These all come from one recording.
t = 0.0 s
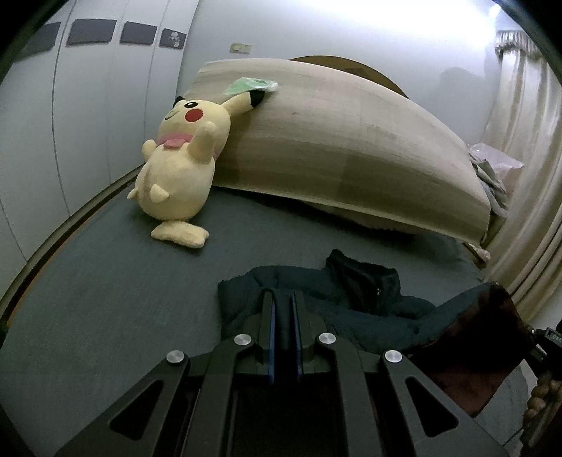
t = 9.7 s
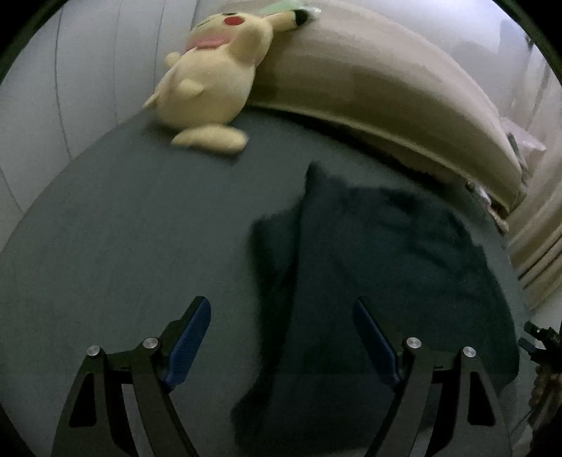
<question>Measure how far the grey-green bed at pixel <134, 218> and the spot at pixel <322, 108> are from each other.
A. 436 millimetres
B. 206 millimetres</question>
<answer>A. 436 millimetres</answer>
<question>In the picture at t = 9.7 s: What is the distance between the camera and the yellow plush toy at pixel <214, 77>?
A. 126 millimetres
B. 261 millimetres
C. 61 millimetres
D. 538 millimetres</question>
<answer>B. 261 millimetres</answer>
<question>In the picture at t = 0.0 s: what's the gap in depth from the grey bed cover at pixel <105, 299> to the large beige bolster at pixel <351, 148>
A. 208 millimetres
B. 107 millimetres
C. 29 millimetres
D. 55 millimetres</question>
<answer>A. 208 millimetres</answer>
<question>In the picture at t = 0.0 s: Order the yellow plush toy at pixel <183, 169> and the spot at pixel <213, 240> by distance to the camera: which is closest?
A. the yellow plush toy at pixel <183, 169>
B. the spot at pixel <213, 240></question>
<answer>A. the yellow plush toy at pixel <183, 169></answer>
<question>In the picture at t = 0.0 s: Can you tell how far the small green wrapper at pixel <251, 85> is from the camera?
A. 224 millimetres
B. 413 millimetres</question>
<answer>B. 413 millimetres</answer>
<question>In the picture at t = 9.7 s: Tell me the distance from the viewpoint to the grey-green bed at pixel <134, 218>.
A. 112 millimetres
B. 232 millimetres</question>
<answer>B. 232 millimetres</answer>
